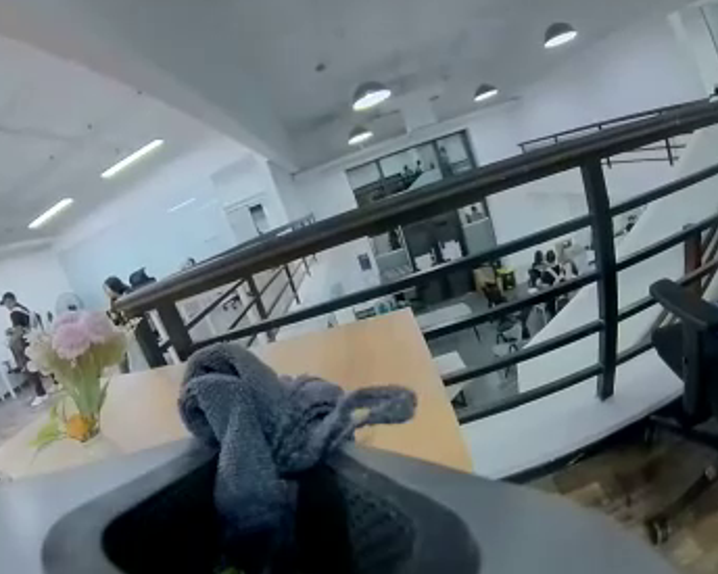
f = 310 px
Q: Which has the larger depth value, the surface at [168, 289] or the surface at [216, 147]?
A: I think the surface at [216, 147].
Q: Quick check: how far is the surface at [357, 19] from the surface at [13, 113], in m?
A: roughly 4.33 m
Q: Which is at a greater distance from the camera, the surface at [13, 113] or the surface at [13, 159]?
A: The surface at [13, 159] is farther.
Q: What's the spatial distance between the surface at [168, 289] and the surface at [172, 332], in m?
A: Somewhere around 0.16 m.
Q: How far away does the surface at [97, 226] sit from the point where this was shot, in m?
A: About 4.56 m.
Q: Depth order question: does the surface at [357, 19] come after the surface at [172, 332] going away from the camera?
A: Yes.
